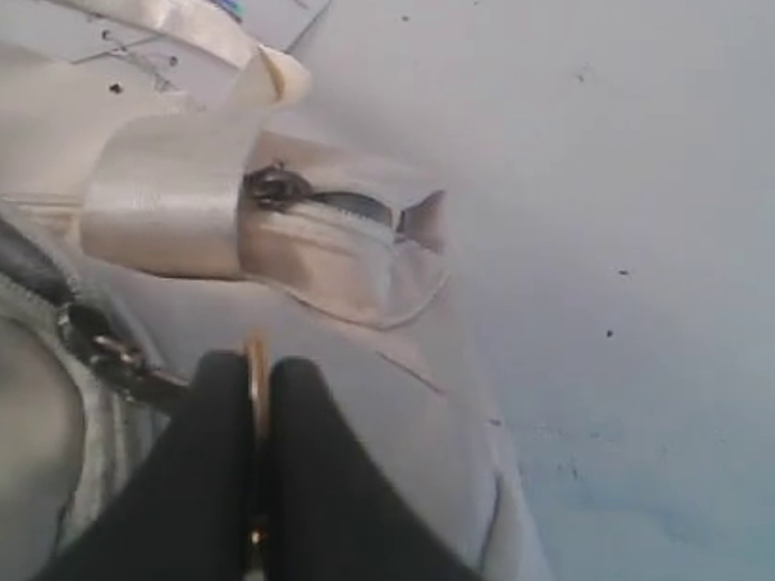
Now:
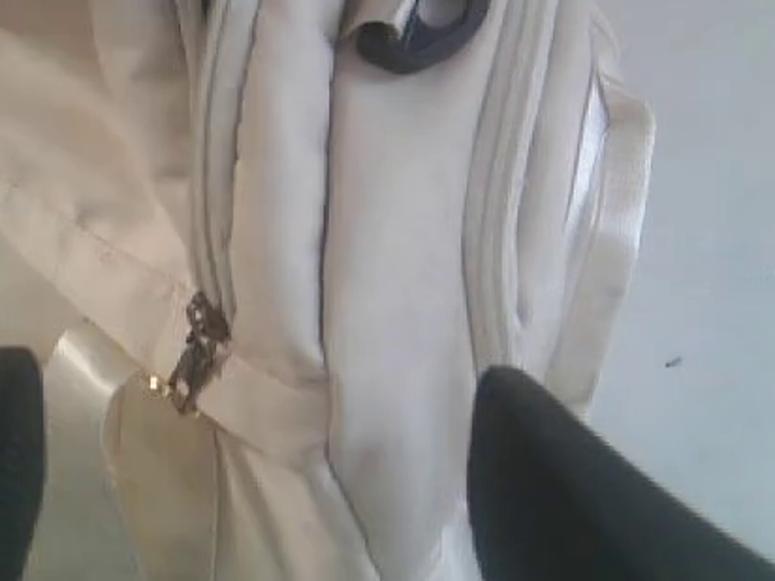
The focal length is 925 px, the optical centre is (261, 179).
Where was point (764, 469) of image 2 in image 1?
out of view
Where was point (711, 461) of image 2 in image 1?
out of view
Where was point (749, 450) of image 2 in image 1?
out of view
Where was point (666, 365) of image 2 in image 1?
out of view
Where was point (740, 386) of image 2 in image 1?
out of view
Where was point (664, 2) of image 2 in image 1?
[663, 571]
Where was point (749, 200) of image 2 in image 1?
out of view
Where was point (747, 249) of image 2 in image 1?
out of view
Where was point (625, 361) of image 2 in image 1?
out of view
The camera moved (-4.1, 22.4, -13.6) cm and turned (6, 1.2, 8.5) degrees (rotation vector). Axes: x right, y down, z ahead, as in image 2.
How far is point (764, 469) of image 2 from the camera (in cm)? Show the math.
In image 1: out of view, so can't triangulate
Depth: about 36.9 cm
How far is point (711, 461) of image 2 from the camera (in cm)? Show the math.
In image 1: out of view, so can't triangulate
Depth: about 37.1 cm
